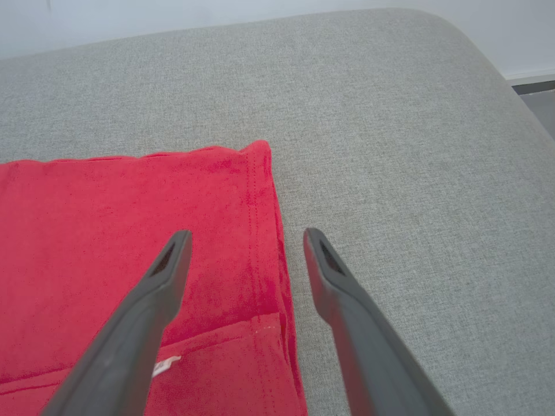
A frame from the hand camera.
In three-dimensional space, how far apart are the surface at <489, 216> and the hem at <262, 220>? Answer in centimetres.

16.4 cm

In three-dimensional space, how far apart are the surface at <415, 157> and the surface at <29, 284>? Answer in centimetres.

28.8 cm

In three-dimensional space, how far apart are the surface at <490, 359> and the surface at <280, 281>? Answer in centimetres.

13.5 cm

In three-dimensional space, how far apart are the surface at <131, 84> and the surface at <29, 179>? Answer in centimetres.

12.2 cm

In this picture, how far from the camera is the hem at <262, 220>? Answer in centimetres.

18.7 cm

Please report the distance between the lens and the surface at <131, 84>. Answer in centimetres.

25.6 cm

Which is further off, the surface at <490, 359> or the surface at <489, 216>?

The surface at <489, 216>

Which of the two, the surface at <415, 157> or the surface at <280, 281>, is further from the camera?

The surface at <415, 157>

